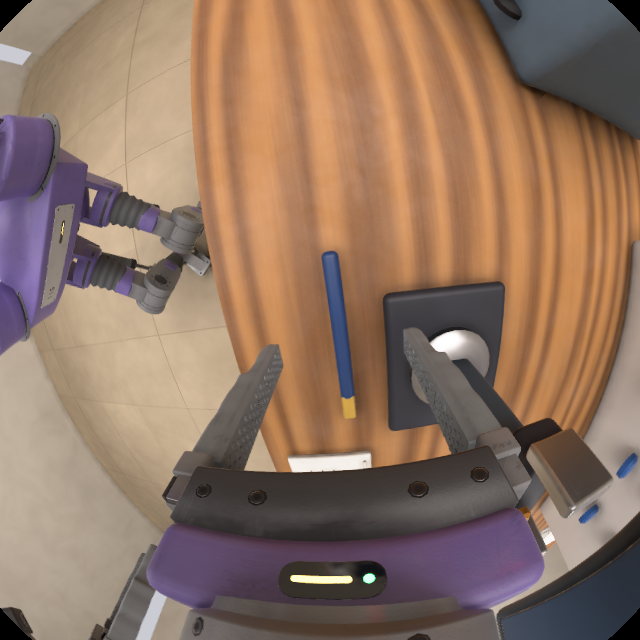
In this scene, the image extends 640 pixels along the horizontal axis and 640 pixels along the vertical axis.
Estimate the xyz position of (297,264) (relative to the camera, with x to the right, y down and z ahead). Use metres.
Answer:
(-0.019, -0.046, 0.213)

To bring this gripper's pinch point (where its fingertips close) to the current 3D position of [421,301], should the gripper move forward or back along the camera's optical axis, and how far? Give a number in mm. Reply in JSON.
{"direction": "forward", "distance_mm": 35}

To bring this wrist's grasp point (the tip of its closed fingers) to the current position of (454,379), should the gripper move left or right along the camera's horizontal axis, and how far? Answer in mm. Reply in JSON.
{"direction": "right", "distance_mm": 42}

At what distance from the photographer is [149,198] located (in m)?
0.913

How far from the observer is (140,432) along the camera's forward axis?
142.0cm

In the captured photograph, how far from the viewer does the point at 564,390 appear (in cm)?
23.7

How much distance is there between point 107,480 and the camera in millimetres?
1758

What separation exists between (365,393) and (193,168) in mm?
1101

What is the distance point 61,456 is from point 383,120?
3.085 m

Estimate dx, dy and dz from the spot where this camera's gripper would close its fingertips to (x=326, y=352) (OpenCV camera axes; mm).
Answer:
(-8, 11, 71)

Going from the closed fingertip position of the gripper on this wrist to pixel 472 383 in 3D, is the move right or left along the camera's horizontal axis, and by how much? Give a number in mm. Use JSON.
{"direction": "right", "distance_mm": 99}

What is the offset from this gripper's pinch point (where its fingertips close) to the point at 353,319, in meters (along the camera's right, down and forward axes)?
(0.015, -0.019, 0.058)

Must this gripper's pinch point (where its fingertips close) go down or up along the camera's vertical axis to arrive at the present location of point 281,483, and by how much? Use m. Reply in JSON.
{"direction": "down", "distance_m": 0.021}

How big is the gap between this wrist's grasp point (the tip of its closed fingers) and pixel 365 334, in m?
0.068

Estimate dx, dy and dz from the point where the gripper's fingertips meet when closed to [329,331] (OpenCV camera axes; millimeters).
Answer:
(-6, -8, 64)

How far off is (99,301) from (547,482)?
1.713 metres

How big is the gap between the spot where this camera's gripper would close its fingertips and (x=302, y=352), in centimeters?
7.9

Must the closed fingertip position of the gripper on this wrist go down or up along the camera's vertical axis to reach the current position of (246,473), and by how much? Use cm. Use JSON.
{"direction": "down", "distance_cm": 2.1}

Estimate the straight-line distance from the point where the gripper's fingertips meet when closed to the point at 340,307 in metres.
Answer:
0.054

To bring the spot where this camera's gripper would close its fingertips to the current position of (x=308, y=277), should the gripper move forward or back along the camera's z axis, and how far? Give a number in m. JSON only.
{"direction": "forward", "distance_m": 0.049}
